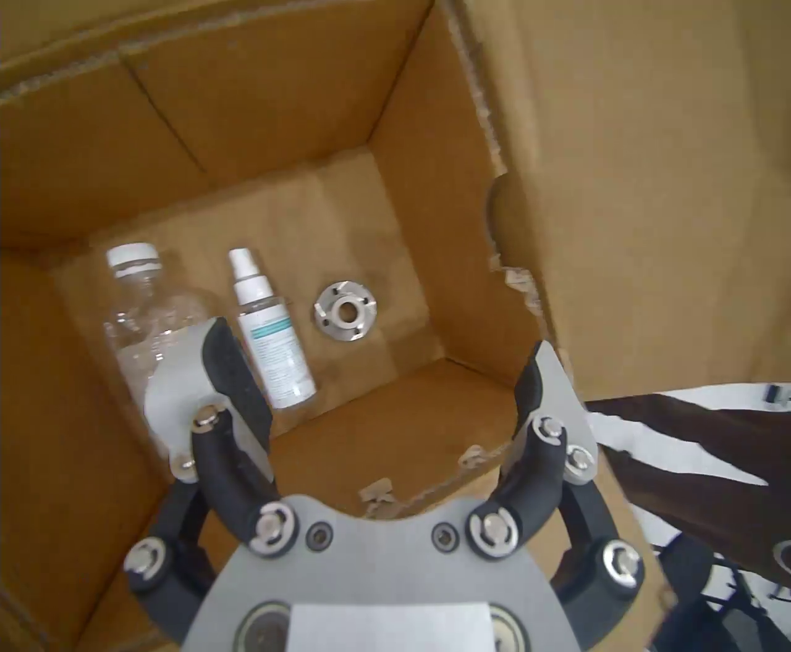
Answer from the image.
Query: Which is more close to camera, the white spray bottle at (273, 333) or the box at (248, 93)? Reply in plain English.
Result: Going with the box.
Query: Grasp planning: width of the round metal flange at (346, 310)? Reply in plain English.
Result: roughly 56 mm
Query: Based on this photo, what's the distance between the white spray bottle at (273, 333) and the round metal flange at (346, 310)? Reply in plain English.
Result: ~71 mm
